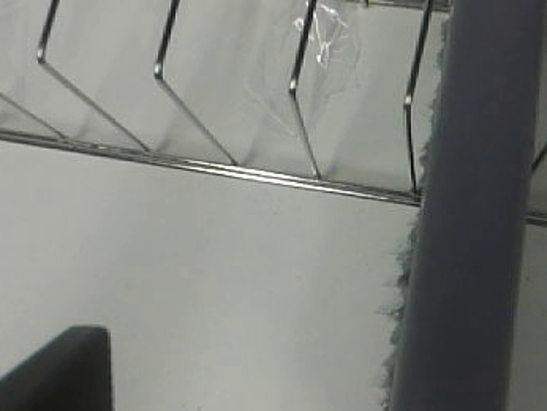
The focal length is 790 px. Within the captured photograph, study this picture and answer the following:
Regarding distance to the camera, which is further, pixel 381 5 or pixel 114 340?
pixel 381 5

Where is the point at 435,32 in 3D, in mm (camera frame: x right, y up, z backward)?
(68, 73, -326)

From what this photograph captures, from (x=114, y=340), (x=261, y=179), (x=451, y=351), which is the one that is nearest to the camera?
(x=114, y=340)

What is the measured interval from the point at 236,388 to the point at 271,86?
0.125 m

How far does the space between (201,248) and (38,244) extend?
0.070 meters

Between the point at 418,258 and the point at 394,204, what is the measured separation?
0.337 ft

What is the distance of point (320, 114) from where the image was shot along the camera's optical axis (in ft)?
1.082

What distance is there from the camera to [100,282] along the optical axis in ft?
1.108

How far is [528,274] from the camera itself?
303 mm

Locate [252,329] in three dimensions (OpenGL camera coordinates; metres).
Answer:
(-0.008, -0.050, -0.322)

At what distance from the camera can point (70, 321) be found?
33.8 cm

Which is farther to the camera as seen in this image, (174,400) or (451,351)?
(174,400)

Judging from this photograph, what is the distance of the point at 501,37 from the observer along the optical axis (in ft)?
0.722

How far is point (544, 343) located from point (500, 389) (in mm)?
107

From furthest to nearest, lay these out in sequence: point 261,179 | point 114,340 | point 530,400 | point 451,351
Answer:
point 261,179
point 530,400
point 451,351
point 114,340

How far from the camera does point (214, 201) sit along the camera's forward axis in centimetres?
33.3

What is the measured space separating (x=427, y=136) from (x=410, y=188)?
2.3cm

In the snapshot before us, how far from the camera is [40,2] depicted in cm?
36.6

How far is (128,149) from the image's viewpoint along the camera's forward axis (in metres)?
0.345

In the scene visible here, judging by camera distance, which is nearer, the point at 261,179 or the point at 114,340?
the point at 114,340

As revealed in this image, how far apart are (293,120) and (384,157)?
0.138 ft

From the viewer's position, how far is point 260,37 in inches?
13.43

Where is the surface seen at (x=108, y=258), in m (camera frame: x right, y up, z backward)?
(-0.068, -0.022, -0.339)
